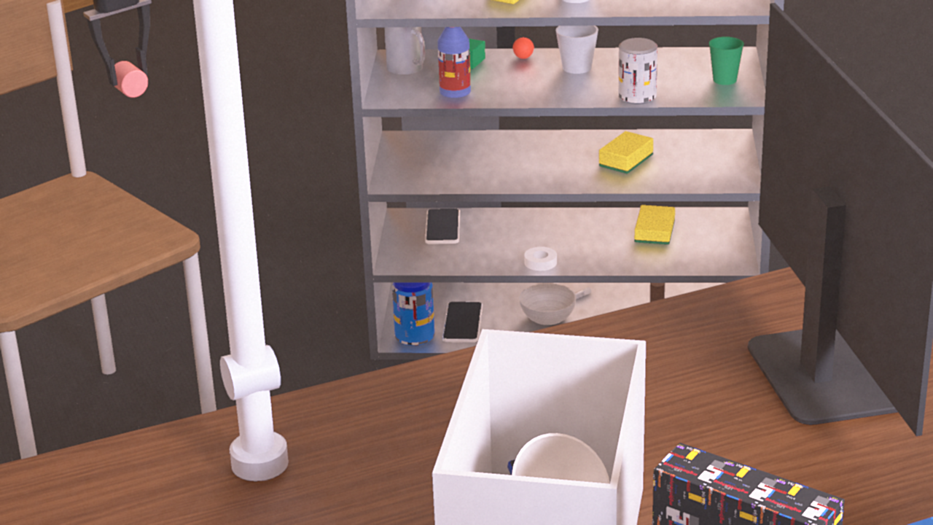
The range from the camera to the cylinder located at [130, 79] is 2.54 meters.
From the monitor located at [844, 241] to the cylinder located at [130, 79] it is 1.00 meters.
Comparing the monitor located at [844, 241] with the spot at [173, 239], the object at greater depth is the spot at [173, 239].
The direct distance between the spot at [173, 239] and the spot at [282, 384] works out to 0.53 meters.
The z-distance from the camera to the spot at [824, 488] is 2.29 meters.
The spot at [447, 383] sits 2.52 meters from the camera.
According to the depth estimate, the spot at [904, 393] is 2.24 meters from the camera.
